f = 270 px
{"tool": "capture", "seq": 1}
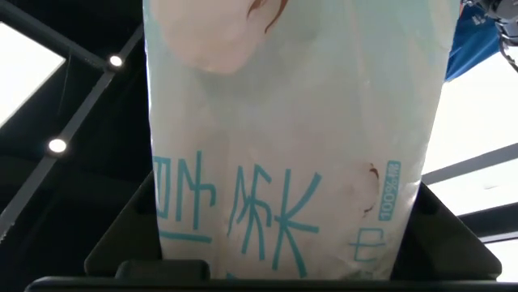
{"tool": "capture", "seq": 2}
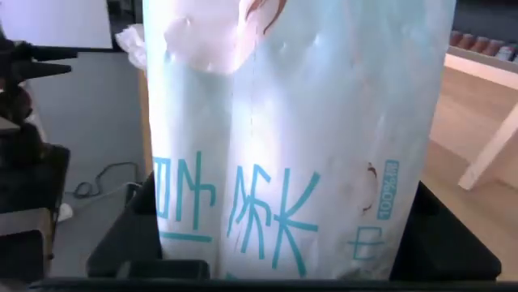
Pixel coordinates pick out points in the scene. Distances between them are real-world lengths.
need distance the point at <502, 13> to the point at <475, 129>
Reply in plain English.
The Euclidean distance from the point at <502, 13> to the point at <475, 129> measures 5.3 feet.
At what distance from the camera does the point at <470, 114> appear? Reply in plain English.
The point at <470, 114> is at a depth of 1.4 feet.
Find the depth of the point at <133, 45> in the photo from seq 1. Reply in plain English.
The point at <133, 45> in the photo from seq 1 is at a depth of 11.0 feet.
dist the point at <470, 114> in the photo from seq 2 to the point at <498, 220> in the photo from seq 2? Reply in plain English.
Straight-line distance, the point at <470, 114> in the photo from seq 2 to the point at <498, 220> in the photo from seq 2: 0.6 feet.
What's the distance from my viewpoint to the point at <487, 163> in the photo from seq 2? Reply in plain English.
Measured from the camera, the point at <487, 163> in the photo from seq 2 is 1.1 feet away.
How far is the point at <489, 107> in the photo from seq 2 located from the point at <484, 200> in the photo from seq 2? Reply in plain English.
The point at <489, 107> in the photo from seq 2 and the point at <484, 200> in the photo from seq 2 are 0.5 feet apart.
